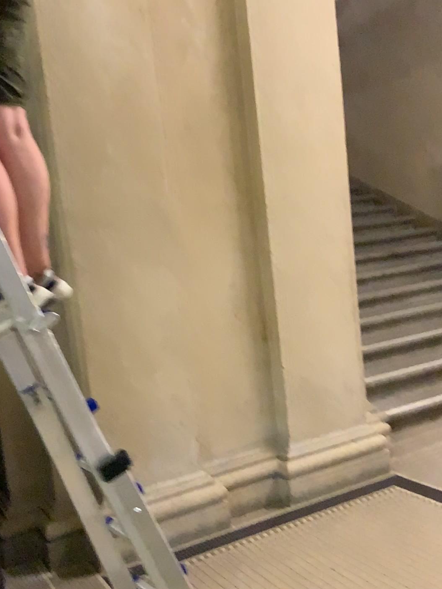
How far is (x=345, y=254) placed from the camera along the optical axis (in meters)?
3.81

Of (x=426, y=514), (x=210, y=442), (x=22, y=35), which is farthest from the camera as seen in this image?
(x=210, y=442)

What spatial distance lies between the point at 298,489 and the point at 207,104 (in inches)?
82.3

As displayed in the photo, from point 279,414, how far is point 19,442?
1407mm

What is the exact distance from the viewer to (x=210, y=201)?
3.46 metres

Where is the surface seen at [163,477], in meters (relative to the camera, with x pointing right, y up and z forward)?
(-0.29, -0.91, 3.27)

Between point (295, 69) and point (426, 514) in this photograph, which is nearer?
point (426, 514)

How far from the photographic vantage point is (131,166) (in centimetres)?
314

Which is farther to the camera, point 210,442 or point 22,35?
point 210,442

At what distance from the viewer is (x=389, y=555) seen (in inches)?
114

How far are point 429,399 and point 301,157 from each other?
220 cm

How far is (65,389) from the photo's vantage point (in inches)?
70.3

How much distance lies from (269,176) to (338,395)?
4.27 feet

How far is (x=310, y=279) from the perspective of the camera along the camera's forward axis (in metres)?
3.67

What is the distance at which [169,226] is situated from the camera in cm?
330

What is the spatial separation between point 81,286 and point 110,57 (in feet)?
3.46

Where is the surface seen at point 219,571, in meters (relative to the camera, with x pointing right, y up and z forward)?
(0.00, -1.21, 2.87)

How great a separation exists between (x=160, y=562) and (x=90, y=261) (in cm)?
155

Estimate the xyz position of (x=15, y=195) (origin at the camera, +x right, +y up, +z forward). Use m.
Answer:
(-0.56, 0.27, 1.81)

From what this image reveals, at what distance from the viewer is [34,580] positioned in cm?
294

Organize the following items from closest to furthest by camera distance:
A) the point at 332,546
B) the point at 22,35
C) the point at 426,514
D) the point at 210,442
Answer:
the point at 22,35
the point at 332,546
the point at 426,514
the point at 210,442

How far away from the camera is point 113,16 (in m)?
3.09

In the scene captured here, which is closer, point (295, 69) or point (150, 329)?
point (150, 329)
